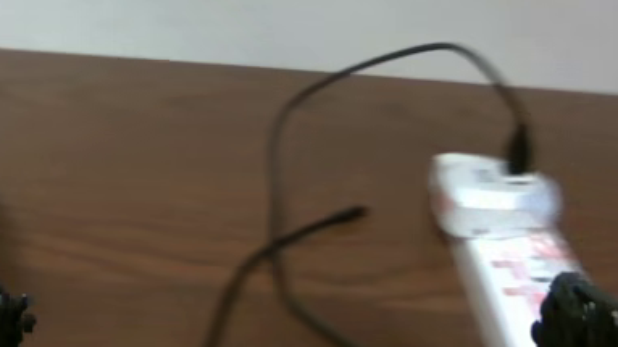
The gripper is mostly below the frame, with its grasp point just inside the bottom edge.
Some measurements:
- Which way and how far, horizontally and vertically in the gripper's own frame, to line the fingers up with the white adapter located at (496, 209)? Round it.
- Right: 6 in, down: 4 in
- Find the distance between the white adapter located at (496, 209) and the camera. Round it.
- 13 in
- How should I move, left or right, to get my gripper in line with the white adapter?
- Right
